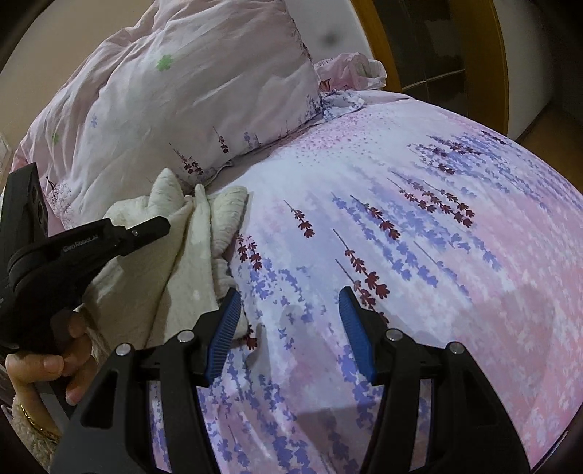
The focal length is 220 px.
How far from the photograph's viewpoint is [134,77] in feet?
0.574

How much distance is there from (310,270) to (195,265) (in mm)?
96

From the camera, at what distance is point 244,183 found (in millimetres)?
285

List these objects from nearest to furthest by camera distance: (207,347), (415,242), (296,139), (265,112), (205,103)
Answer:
(207,347)
(415,242)
(205,103)
(265,112)
(296,139)

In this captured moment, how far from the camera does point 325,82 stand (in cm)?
37.0

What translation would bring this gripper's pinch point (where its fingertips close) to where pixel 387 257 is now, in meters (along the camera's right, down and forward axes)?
(0.064, -0.023, 0.012)

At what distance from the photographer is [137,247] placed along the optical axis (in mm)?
145

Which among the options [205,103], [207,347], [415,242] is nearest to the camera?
[207,347]

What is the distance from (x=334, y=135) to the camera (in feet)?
0.888

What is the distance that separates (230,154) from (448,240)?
297mm

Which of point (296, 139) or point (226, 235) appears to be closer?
point (226, 235)

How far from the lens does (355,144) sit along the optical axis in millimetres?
243

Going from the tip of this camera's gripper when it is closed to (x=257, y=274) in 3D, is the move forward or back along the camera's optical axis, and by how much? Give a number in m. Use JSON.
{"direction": "forward", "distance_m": 0.049}

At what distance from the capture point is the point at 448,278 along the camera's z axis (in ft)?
0.370

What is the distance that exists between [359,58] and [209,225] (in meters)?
0.414

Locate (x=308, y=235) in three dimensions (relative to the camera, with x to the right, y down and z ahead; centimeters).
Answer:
(1.4, -0.3, 18.3)

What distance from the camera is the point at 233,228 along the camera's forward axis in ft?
0.700

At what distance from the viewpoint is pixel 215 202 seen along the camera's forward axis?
24.3 cm

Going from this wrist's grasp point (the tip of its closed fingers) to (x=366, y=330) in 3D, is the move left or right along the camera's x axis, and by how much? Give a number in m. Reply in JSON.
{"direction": "right", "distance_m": 0.029}

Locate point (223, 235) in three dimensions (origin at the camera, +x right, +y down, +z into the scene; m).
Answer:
(-0.063, -0.003, 0.202)

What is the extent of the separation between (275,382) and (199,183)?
29.7cm

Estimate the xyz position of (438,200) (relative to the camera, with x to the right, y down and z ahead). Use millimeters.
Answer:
(118, -30, 150)

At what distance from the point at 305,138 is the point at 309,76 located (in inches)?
4.19

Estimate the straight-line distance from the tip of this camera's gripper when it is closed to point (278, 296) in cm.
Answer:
3.1

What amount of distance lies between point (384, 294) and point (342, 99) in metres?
0.320

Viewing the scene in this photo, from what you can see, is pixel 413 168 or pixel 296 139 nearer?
pixel 413 168

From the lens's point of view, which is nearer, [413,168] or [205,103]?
[413,168]
